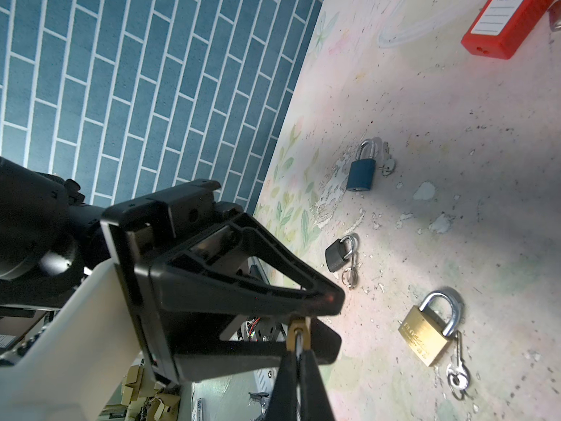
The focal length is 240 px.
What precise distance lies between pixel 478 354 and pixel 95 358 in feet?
0.725

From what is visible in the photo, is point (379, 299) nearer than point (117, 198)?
Yes

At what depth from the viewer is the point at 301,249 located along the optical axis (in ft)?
1.337

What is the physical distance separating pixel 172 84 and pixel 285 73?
0.287m

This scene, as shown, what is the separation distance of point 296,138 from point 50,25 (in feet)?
1.699

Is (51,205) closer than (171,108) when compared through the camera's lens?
Yes

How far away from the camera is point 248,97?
668 millimetres

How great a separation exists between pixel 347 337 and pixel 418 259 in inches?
4.63

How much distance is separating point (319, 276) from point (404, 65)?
0.293m

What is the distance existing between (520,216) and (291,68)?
0.649 m

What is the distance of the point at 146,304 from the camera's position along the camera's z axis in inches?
4.45

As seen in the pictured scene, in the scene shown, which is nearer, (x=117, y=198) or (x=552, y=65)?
(x=552, y=65)

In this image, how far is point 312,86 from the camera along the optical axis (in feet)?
1.762

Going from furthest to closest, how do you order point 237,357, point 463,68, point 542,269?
1. point 463,68
2. point 542,269
3. point 237,357

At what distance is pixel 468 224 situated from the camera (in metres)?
0.183

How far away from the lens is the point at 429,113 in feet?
0.800

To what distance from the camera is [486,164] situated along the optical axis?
183 mm

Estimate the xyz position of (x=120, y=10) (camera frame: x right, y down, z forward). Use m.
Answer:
(-0.327, -0.385, 0.549)

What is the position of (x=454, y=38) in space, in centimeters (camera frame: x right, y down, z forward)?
(17.3, -15.9, 24.0)

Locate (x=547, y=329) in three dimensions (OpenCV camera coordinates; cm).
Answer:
(15.6, 6.5, 12.9)

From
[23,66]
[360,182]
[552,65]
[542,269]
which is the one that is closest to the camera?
[542,269]

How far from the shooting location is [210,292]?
0.103m

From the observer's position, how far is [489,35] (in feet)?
0.616
